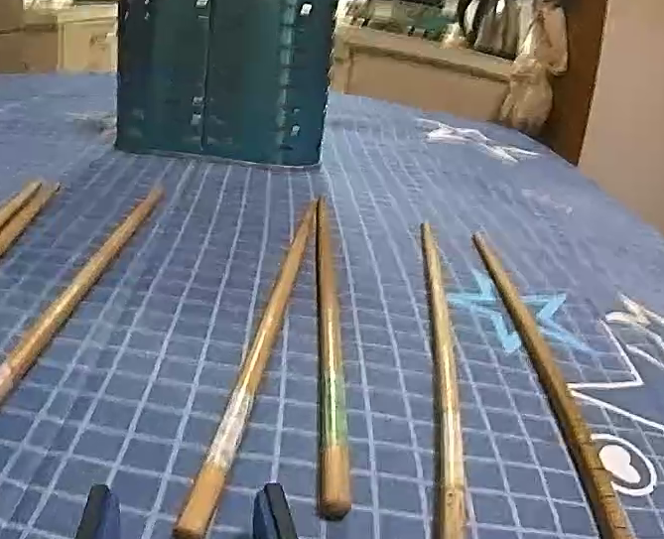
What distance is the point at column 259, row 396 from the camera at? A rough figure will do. About 18 cm.
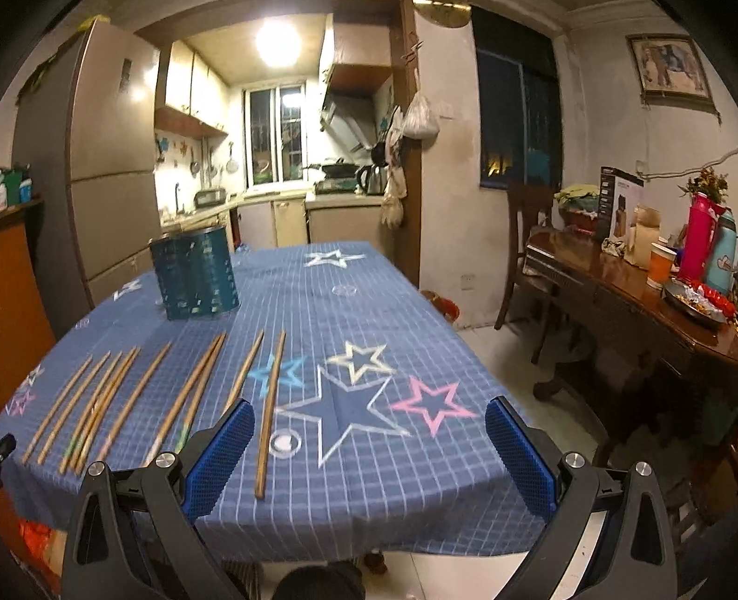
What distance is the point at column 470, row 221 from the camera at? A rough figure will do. About 152 cm.
